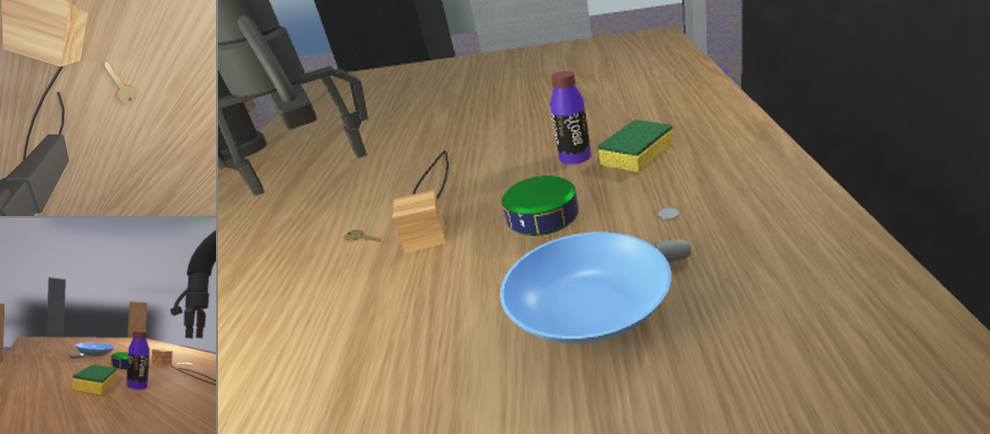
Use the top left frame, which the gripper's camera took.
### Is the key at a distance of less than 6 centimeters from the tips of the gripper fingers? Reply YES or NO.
NO

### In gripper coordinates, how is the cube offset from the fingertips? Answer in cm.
7.3 centimeters to the left, 7.1 centimeters up, 4.5 centimeters forward

